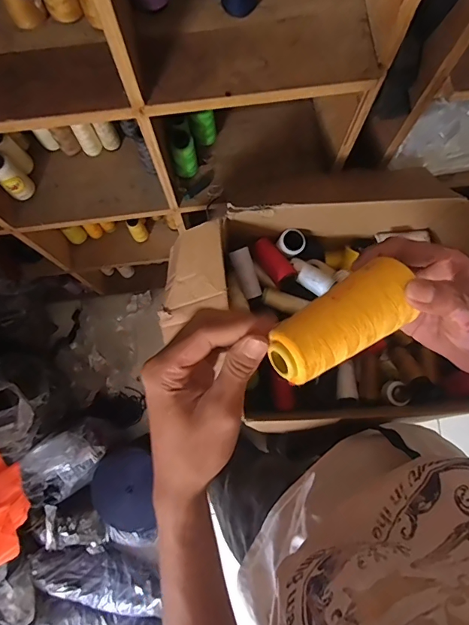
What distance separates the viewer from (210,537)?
320 mm

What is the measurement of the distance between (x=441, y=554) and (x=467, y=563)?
0.025 metres

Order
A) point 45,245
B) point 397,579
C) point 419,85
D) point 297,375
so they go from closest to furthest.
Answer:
point 297,375 → point 397,579 → point 419,85 → point 45,245

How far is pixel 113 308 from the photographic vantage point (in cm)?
146.8

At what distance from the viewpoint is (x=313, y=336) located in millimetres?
257

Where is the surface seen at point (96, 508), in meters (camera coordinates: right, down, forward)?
(-0.405, 0.575, 1.241)

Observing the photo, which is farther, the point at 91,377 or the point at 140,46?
the point at 91,377

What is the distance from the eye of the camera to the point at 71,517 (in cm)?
123.3

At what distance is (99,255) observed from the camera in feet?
3.954

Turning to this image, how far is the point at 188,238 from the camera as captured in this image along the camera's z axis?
2.475ft

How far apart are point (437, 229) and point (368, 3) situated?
17.05 inches

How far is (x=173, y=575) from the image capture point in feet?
0.957

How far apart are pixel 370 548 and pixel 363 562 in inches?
0.79

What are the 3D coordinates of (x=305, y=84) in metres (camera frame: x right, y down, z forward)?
(0.098, -0.313, 0.581)

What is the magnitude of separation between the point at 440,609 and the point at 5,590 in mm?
1268

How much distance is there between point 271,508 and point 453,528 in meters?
0.337

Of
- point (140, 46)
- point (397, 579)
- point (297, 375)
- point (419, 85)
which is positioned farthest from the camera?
point (419, 85)

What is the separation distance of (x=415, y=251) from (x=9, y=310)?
1.168 meters

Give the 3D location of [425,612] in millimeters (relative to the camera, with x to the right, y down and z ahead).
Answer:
(114, 179, 252)

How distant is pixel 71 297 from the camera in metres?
1.430

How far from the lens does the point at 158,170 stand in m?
0.724

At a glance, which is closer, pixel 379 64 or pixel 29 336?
pixel 379 64

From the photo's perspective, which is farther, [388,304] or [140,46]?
[140,46]
